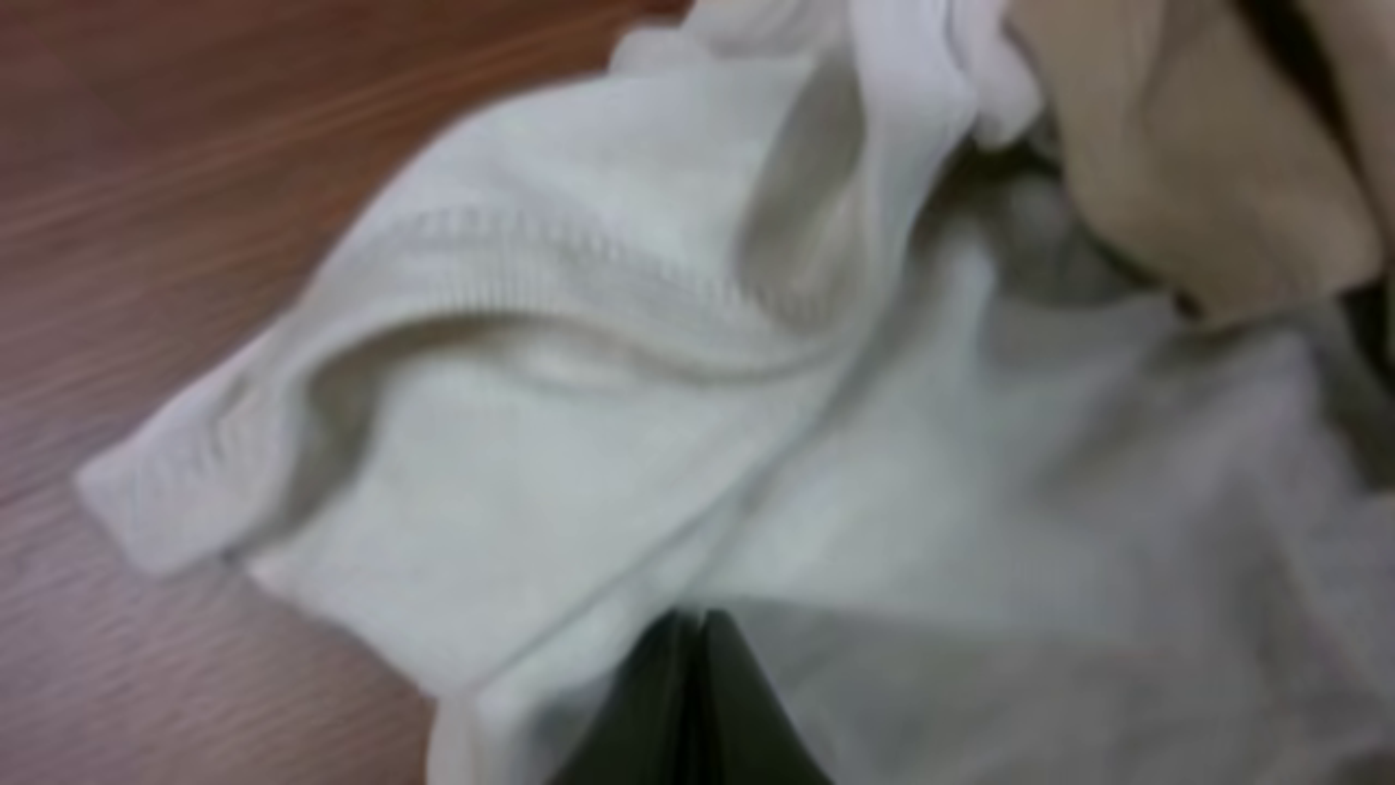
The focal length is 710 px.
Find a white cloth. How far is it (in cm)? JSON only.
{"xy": [622, 393], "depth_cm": 9.0}
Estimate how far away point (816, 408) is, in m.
0.094
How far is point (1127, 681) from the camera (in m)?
0.102
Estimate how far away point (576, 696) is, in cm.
9.1
